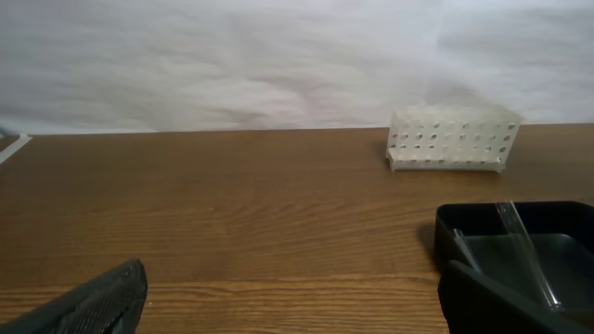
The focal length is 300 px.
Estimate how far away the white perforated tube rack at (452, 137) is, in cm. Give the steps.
Physical size ≈ 18.9 cm
Edges: (389, 136), (514, 139)
Apparent size = √((514 - 389)² + (139 - 136)²) = 125 px
Distance = focal length · physical size / apparent size = 300 · 18.9 / 125 = 45.4 cm
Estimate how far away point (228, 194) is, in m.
0.437
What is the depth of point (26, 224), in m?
0.387
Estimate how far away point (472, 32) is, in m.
0.549
